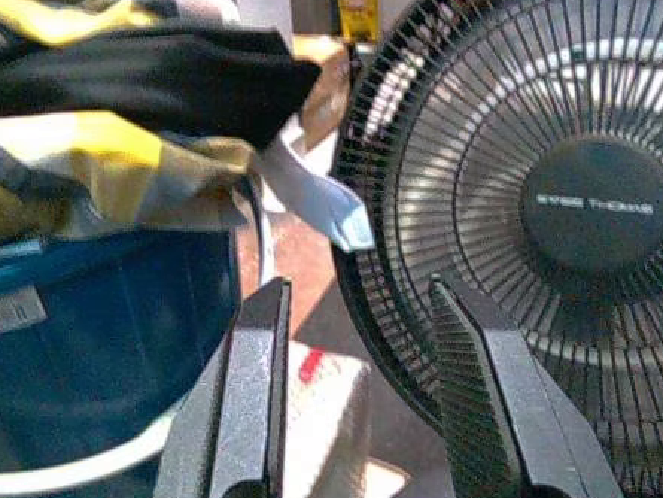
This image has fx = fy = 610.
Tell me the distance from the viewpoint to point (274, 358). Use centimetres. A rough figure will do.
About 8 centimetres.
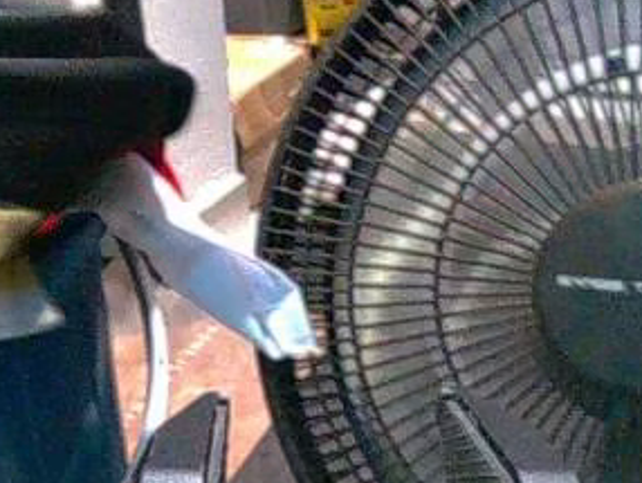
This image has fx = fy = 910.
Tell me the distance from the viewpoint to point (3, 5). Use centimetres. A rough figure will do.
About 37 centimetres.
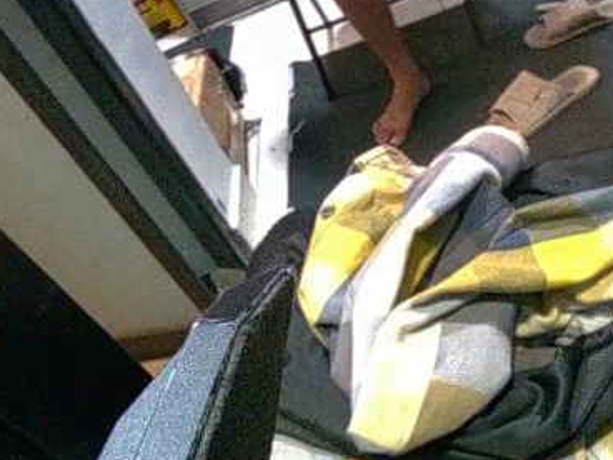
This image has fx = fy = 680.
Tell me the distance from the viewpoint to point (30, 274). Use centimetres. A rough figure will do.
About 41 centimetres.
